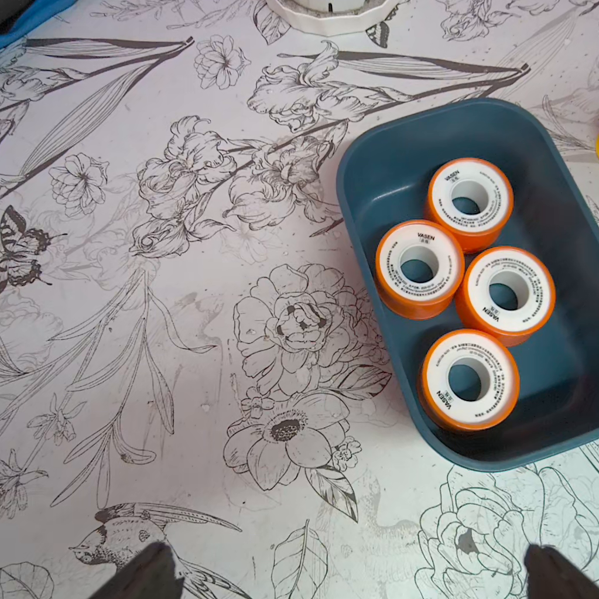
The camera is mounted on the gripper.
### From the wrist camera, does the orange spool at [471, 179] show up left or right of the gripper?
right

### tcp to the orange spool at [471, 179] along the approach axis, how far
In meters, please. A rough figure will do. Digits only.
0.29

